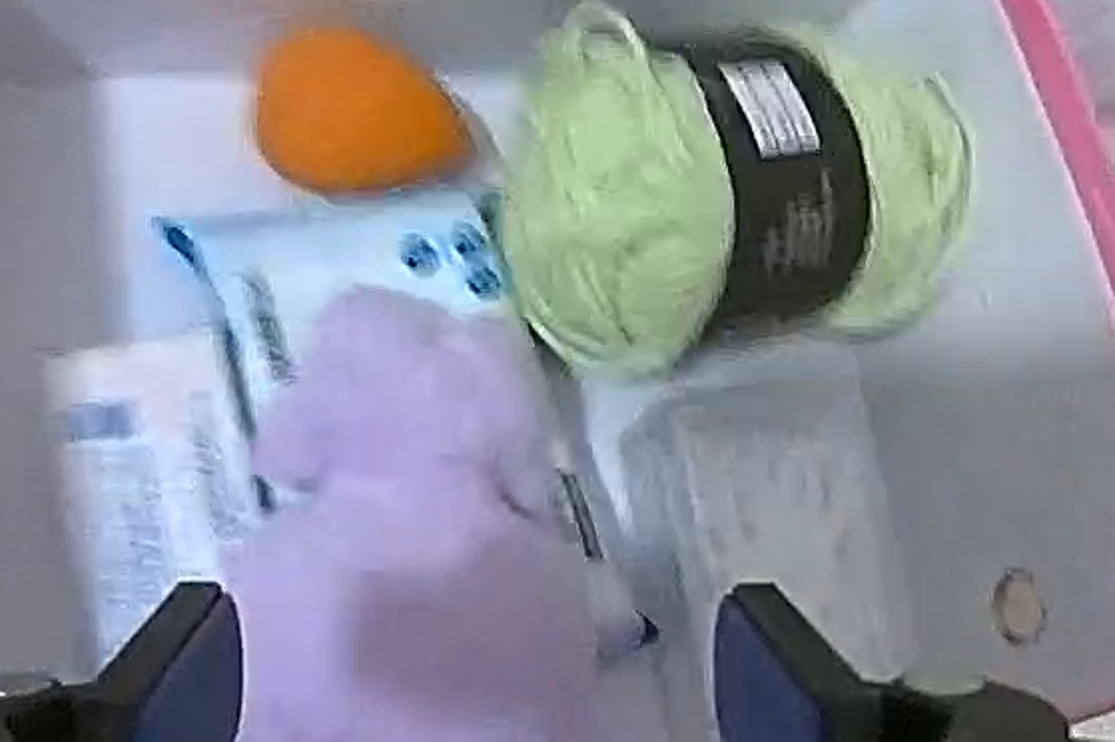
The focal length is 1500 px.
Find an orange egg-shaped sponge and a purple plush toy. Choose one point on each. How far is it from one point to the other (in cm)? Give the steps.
Orange egg-shaped sponge: pixel (344, 114), depth: about 34.3 cm
Purple plush toy: pixel (421, 601), depth: about 28.1 cm
Offset across the image: about 10.1 cm
Depth offset = 34.3 - 28.1 = 6.2 cm
Straight-line distance = sqrt(offset across the image^2 + depth offset^2) = sqrt(10.1^2 + 6.2^2) = 11.9 cm
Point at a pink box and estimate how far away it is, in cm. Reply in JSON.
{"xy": [0, 6], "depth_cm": 31.6}
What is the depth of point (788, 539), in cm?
34.2
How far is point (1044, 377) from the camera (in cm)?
33.9
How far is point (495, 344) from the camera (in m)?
0.323
